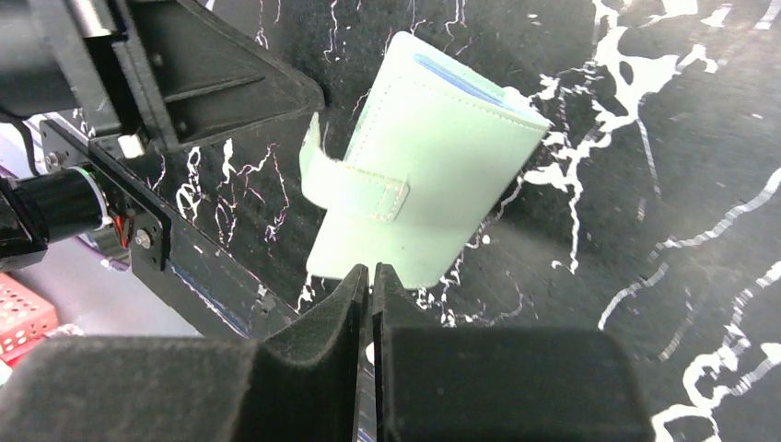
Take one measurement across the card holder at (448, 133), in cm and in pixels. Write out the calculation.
Physical size ≈ 11.7 cm
Edge pixels: (320, 276), (470, 69)
Size in the image = √((470 − 320)² + (276 − 69)²) = 256 px
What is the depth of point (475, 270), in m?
0.216
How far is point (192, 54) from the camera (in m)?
0.179
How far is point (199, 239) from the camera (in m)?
0.347
